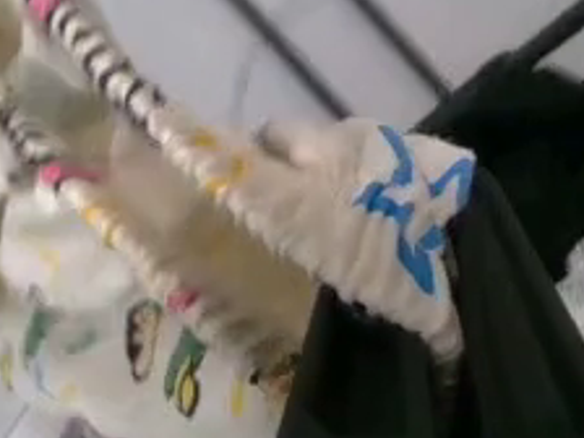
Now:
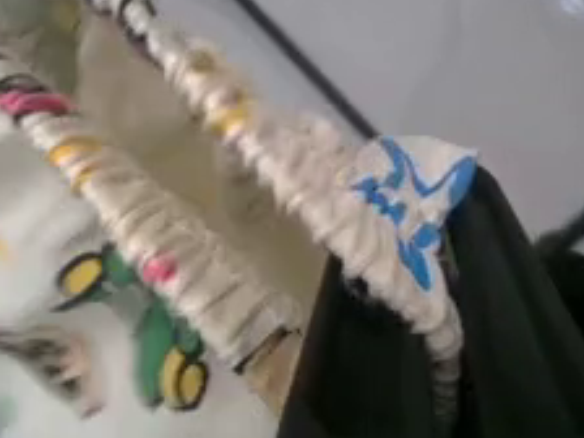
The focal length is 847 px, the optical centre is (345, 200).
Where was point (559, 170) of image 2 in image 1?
out of view
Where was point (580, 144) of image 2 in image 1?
out of view
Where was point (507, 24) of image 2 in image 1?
out of view
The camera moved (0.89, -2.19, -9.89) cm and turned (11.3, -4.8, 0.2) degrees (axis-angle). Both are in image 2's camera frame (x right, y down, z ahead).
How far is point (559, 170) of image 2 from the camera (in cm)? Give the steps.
In image 1: out of view, so can't triangulate
Depth by eye ~ 136.4 cm
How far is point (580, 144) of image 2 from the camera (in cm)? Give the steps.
In image 1: out of view, so can't triangulate
Depth by eye ~ 140.4 cm
